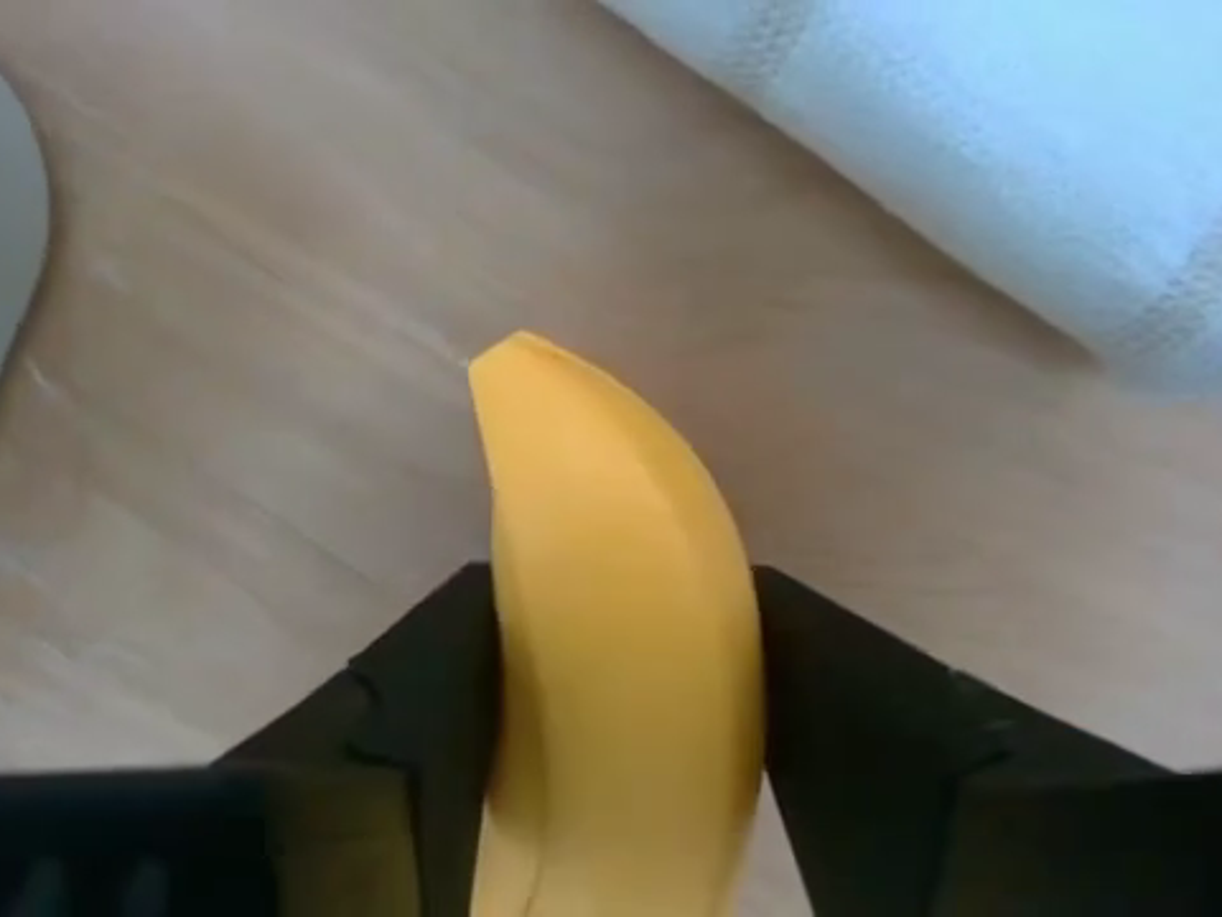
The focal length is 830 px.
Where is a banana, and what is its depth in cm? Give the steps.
Location: (632, 729)
Opposite edges: (500, 626), (757, 623)
Span in the image = √((757 − 500)² + (626 − 623)²) = 257 px
Physical span ≈ 2.8 cm
Depth = focal length × physical span / span in the image = 830 × 2.8 / 257 = 9.0 cm
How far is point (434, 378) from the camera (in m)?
0.11
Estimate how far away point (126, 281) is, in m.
0.12
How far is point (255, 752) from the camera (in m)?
0.06
